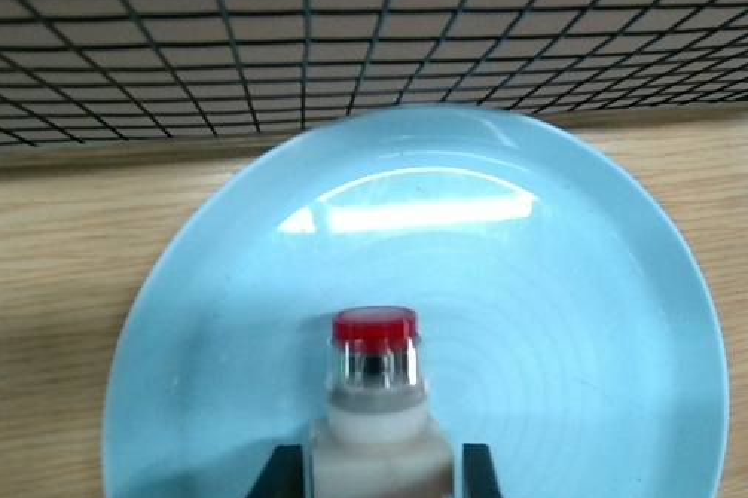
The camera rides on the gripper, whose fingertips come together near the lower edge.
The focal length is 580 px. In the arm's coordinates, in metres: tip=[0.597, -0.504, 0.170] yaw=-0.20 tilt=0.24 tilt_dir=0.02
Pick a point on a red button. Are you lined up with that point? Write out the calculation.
Red button: pixel (375, 409)
Going straight down, the gripper lands at: (383, 476)
Gap right in the image: about -0.002 m
Gap up in the image: about 0.021 m
Image right, in the arm's axes = (cos(yaw), sin(yaw)) = (cos(-0.20), sin(-0.20)) = (0.980, -0.199)
Image up, in the arm's axes = (-sin(yaw), cos(yaw)) = (0.199, 0.980)
Move = gap right * image right + gap up * image up = -0.002 * (0.980, -0.199) + 0.021 * (0.199, 0.980) = (0.002, 0.021) m
Goal = tip + move = (0.597, -0.504) + (0.002, 0.021) = (0.599, -0.483) m
Distance to move = sqrt(0.002^2 + 0.021^2) = 0.021 m
Lined up (within 0.02 m)? 0.021 >= 0.02, so no
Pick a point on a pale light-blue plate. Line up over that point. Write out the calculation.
Pale light-blue plate: pixel (564, 298)
Going straight down, the gripper lands at: (383, 476)
Gap right in the image: about 0.079 m
Gap up in the image: about 0.045 m
Image right, in the arm's axes = (cos(yaw), sin(yaw)) = (cos(-0.20), sin(-0.20)) = (0.980, -0.199)
Image up, in the arm's axes = (-sin(yaw), cos(yaw)) = (0.199, 0.980)
Move = gap right * image right + gap up * image up = 0.079 * (0.980, -0.199) + 0.045 * (0.199, 0.980) = (0.086, 0.028) m
Goal = tip + move = (0.597, -0.504) + (0.086, 0.028) = (0.683, -0.476) m
Distance to move = sqrt(0.086^2 + 0.028^2) = 0.090 m
Lined up to begin with (within 0.02 m)? 0.090 >= 0.02, so no
